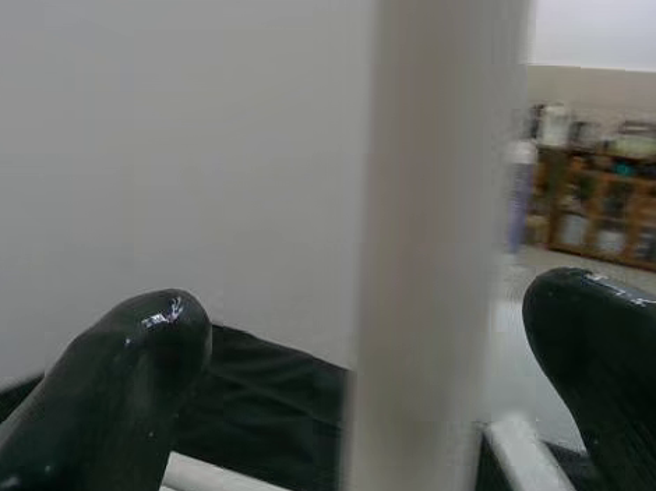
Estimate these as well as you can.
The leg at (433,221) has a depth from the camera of 0.095 metres.
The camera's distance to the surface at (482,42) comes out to 0.086 metres.
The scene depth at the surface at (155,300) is 0.090 metres.
